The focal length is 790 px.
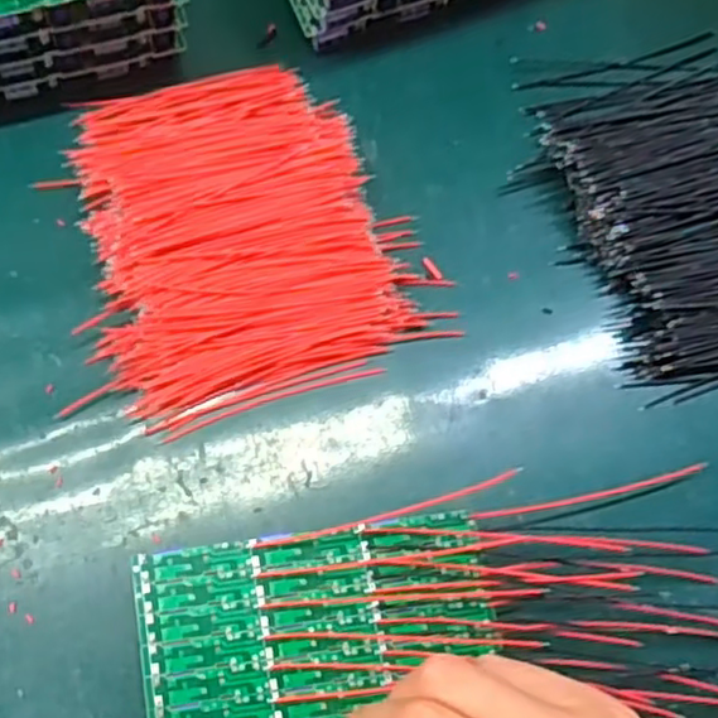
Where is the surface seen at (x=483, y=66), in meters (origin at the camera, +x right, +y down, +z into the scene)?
(0.050, -0.125, 0.383)

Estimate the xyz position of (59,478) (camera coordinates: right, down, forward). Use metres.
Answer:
(-0.117, 0.047, 0.287)

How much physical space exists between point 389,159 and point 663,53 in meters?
0.133

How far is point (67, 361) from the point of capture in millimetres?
304

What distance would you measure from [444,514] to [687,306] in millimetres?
133

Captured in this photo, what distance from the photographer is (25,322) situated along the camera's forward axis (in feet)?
1.006

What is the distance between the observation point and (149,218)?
31.3 cm

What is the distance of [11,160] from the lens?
0.331 metres

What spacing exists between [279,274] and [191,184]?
2.01 inches

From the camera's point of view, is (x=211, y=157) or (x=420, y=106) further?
(x=420, y=106)

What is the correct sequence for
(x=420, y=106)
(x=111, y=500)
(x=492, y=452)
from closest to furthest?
(x=111, y=500) < (x=492, y=452) < (x=420, y=106)

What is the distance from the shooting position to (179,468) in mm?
296

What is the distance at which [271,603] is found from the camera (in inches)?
10.64

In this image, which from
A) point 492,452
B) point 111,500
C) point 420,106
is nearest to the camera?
point 111,500

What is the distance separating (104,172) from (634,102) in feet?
0.755

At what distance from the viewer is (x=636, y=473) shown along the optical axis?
32.6 centimetres

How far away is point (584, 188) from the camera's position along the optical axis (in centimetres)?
35.2

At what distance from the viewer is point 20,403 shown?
294 mm

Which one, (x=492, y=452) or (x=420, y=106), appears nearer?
(x=492, y=452)

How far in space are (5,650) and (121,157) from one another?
0.658 feet

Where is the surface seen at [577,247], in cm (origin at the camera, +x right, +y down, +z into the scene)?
(8.7, -4.3, 35.9)

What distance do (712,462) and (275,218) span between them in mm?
197
